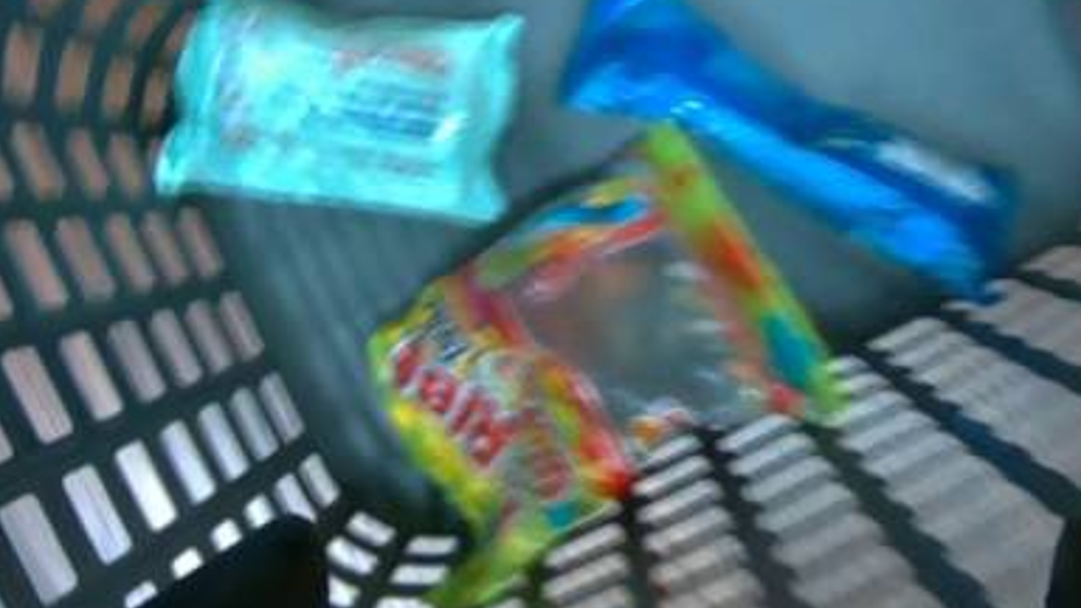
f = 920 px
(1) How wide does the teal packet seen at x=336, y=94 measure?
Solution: Approx. 2.8 inches.
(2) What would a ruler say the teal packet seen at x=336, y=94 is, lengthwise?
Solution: Approx. 4.9 inches.
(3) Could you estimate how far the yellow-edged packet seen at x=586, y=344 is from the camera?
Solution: Approx. 13.8 inches.
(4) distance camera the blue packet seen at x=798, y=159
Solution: Approx. 14.2 inches.
